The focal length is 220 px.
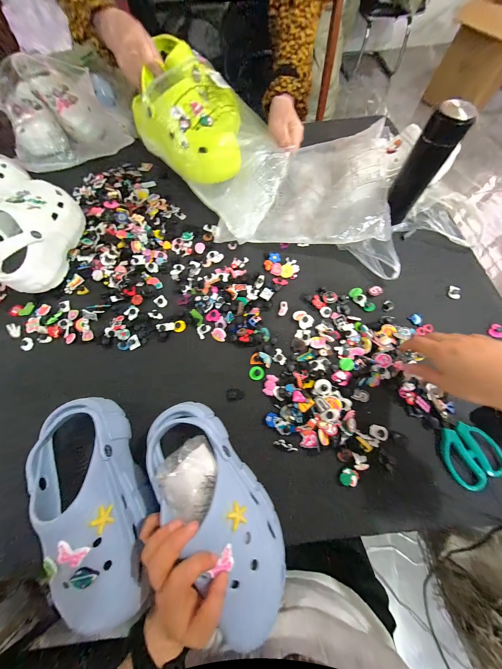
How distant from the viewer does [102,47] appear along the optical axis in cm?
44.4

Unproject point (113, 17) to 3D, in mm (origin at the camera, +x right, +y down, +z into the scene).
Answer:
(-244, -565, 384)

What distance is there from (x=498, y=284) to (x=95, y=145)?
2.231 m

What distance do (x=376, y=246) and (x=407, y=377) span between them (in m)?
0.280

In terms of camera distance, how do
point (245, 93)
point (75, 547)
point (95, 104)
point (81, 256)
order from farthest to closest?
point (95, 104) → point (245, 93) → point (81, 256) → point (75, 547)

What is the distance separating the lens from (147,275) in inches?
18.30

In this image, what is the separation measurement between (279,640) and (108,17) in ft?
3.304

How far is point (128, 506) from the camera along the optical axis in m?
0.273

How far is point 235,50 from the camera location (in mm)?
499

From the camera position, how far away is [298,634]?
0.279 meters

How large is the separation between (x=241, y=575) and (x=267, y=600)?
3.9 centimetres

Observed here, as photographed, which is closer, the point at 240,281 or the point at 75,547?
the point at 75,547

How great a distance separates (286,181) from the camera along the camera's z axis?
0.560 metres

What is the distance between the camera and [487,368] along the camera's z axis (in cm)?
23.4

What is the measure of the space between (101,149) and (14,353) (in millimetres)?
641

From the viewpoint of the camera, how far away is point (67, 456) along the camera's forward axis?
0.994 feet

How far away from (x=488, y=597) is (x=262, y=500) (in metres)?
0.523

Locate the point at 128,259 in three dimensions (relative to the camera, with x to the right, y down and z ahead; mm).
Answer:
(-271, -165, 476)

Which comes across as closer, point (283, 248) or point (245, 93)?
point (283, 248)

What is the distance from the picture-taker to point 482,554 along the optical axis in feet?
1.310

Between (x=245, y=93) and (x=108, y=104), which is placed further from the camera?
(x=108, y=104)

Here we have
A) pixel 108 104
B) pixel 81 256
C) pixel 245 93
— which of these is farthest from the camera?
pixel 108 104

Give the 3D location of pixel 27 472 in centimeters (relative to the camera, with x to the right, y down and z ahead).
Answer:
(-27.4, 17.0, 26.5)
